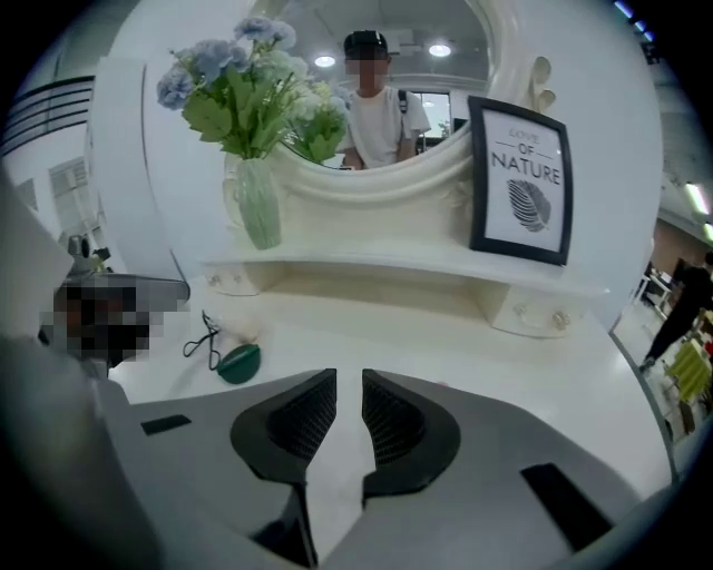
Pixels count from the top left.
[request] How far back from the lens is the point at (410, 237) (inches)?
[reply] Depth: 9.6 inches.
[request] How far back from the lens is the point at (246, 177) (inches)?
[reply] Depth: 6.8 inches.
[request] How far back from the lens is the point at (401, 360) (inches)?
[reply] Depth: 6.7 inches.
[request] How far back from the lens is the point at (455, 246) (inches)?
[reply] Depth: 7.8 inches.
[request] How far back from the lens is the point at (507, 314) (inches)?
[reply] Depth: 6.6 inches.
